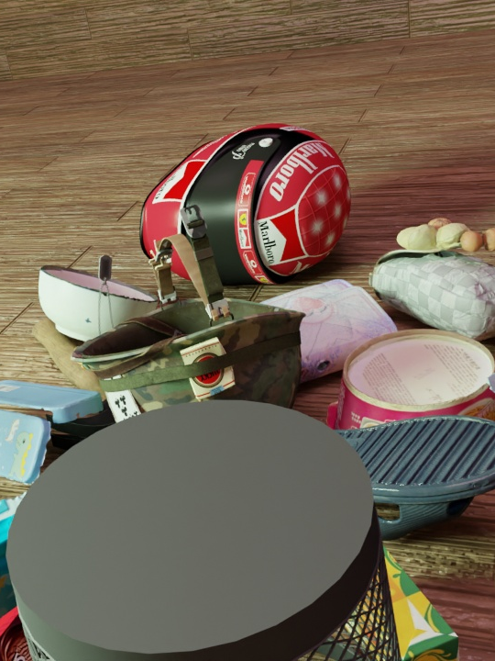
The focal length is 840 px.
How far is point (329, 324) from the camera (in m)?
0.918
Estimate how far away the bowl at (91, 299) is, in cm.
106.4
